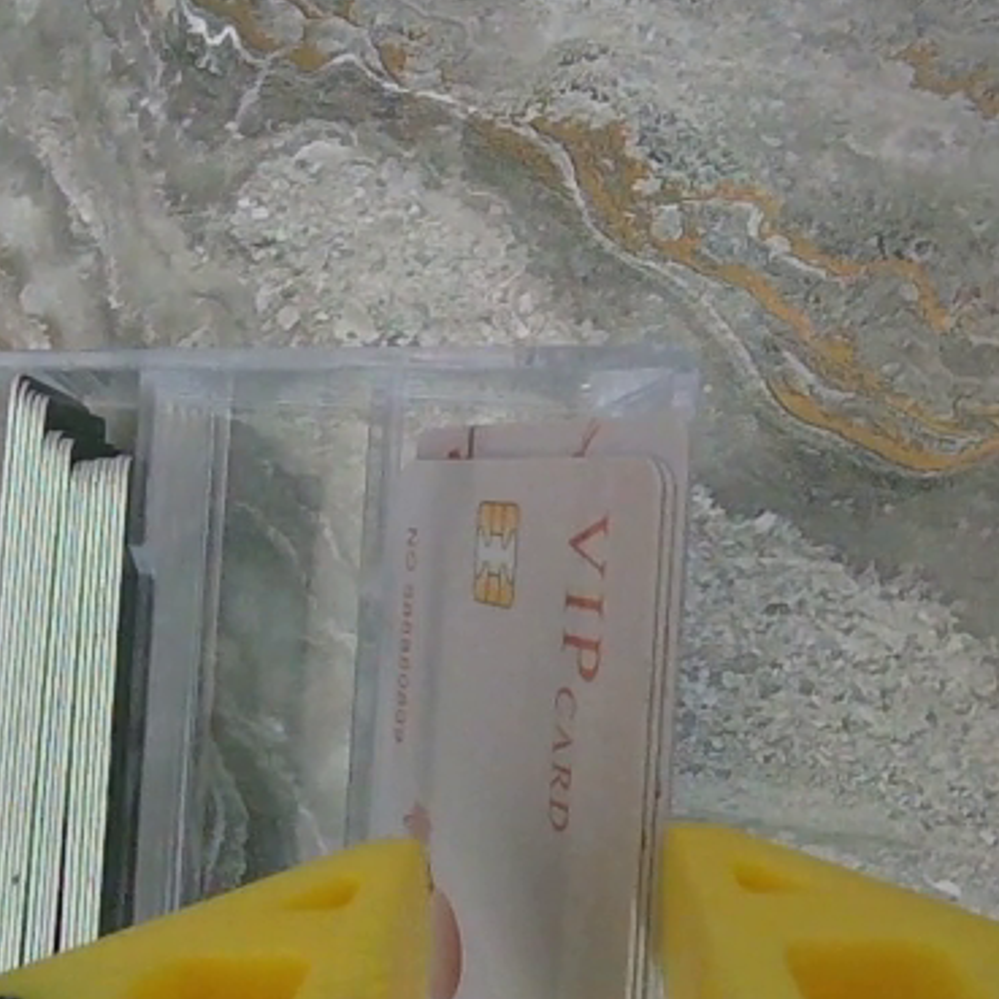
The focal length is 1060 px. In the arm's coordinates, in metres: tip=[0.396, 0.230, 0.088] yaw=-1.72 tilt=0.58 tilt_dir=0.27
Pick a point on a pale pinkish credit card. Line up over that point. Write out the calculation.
Pale pinkish credit card: at (542, 699)
Where the gripper would land: (568, 855)
Error right in the picture: about -0.003 m
Error up in the picture: about 0.015 m
Picture right, in the arm's axes = (cos(yaw), sin(yaw)) = (cos(-1.72), sin(-1.72)) = (-0.149, -0.989)
Picture up, in the arm's axes = (-sin(yaw), cos(yaw)) = (0.989, -0.149)
Move = error right * picture right + error up * picture up = -0.003 * (-0.149, -0.989) + 0.015 * (0.989, -0.149) = (0.015, 0.001) m
Goal = tip + move = (0.396, 0.230) + (0.015, 0.001) = (0.411, 0.231) m
Length of the move = sqrt(0.015^2 + 0.001^2) = 0.015 m
Already lined up (within 0.02 m)? 0.015 < 0.02, so yes
